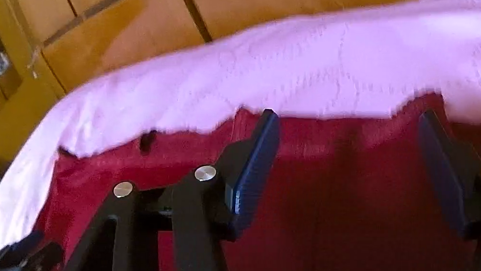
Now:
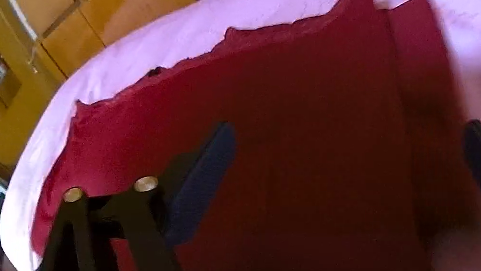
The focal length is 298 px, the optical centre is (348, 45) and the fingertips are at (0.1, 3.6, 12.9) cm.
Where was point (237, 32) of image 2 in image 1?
[249, 118]
